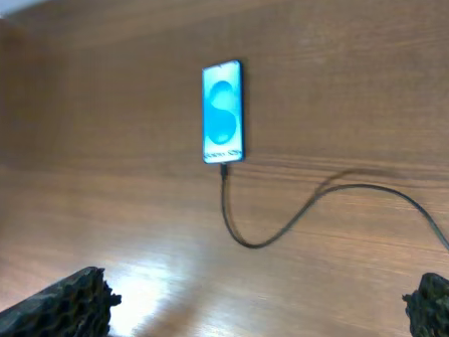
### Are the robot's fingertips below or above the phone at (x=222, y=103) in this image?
The robot's fingertips appear below the phone at (x=222, y=103) in the image.

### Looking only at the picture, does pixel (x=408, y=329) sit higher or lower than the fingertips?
In the picture, pixel (x=408, y=329) appears lower than the fingertips.

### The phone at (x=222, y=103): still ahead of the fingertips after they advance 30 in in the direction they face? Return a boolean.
False

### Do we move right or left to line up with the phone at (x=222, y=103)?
Easy: left.

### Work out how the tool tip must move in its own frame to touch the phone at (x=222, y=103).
Shift 2.7 in to the left, 2.0 in down and 17.4 in forward.

